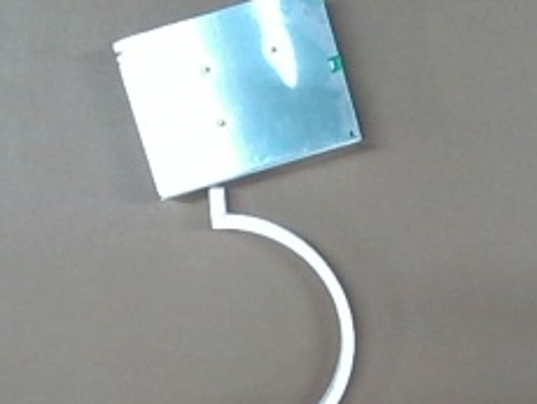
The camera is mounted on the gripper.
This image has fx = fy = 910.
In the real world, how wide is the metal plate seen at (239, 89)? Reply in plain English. Edge to edge, the metal plate seen at (239, 89) spans 12.9 cm.
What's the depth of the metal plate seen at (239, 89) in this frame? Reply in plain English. From the lens, the metal plate seen at (239, 89) is about 55.1 cm away.
